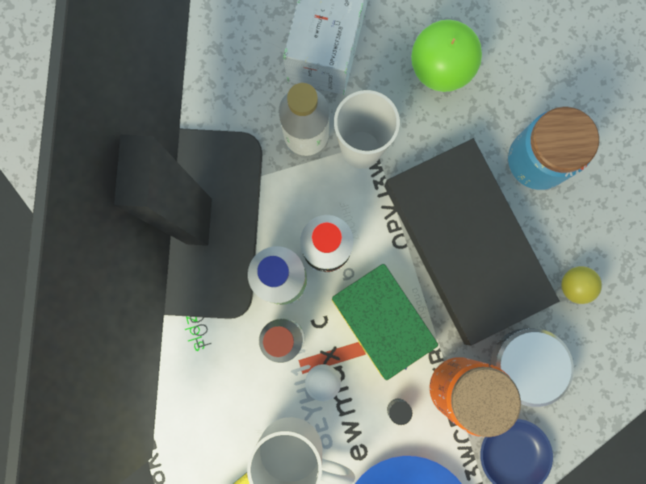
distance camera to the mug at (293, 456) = 76.2 cm.
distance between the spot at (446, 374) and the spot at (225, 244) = 28.8 cm.
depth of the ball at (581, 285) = 74.5 cm.
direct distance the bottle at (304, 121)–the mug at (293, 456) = 37.1 cm.
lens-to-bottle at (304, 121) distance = 68.8 cm.
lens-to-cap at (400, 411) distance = 74.2 cm.
